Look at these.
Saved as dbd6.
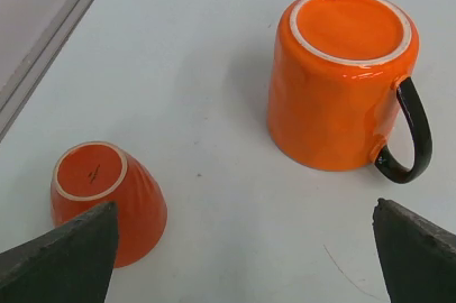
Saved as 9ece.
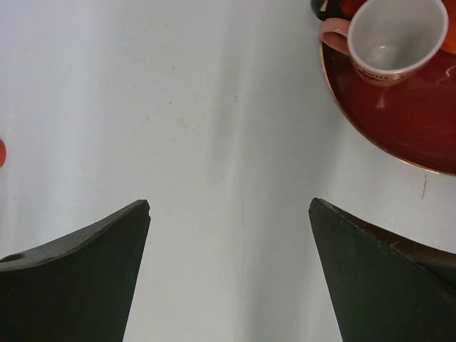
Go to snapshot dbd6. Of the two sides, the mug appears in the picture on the right.
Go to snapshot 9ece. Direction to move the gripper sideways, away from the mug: left.
